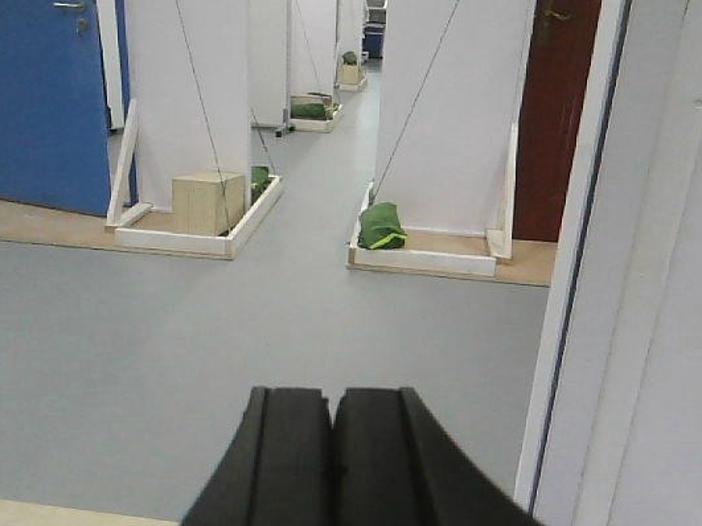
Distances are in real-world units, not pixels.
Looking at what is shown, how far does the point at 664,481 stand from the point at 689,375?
0.092m

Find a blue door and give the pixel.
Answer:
(23, 85)

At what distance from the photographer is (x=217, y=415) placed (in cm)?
179.2

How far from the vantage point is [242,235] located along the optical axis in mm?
3064

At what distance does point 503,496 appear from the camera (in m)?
0.087

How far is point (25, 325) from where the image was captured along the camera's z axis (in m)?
2.216

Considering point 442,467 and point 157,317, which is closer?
point 442,467

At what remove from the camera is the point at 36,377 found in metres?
1.924

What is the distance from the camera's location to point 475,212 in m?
3.284

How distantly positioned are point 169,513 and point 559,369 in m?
1.186

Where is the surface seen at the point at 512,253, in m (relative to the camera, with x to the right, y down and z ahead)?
(0.760, -0.047, 3.119)

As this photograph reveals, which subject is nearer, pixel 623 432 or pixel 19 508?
pixel 623 432

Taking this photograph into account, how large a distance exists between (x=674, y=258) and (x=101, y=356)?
6.254 ft

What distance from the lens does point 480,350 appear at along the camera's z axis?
2232mm

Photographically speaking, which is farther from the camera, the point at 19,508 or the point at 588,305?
the point at 19,508

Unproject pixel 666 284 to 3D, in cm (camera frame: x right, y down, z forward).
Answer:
(22.4, 1.5, 47.6)

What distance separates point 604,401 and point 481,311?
6.700 ft

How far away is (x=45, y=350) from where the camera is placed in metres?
2.064
